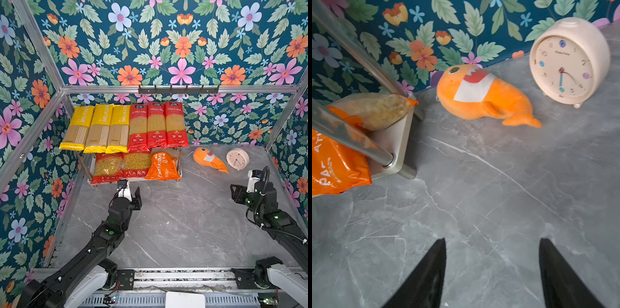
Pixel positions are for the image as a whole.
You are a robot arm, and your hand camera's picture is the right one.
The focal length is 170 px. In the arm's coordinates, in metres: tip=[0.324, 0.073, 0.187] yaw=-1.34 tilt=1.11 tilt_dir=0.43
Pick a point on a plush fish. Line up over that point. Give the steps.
Plush fish: at (480, 98)
Going straight down, the gripper lands at: (537, 263)
Error right in the image ≈ -0.054 m
Error up in the image ≈ 0.247 m
Image right, in the arm's axes = (cos(yaw), sin(yaw)) = (cos(-1.34), sin(-1.34)) = (0.229, -0.973)
Image up, in the arm's axes = (-sin(yaw), cos(yaw)) = (0.973, 0.229)
Move = error right × image right + error up × image up = -0.054 × (0.229, -0.973) + 0.247 × (0.973, 0.229) = (0.228, 0.109) m
New position = tip + move = (0.324, 0.073) + (0.228, 0.109) = (0.552, 0.182) m
Length of the move = √(0.228² + 0.109²) = 0.253 m
Lined up already (within 0.02 m)? 0.253 ≥ 0.02, so no
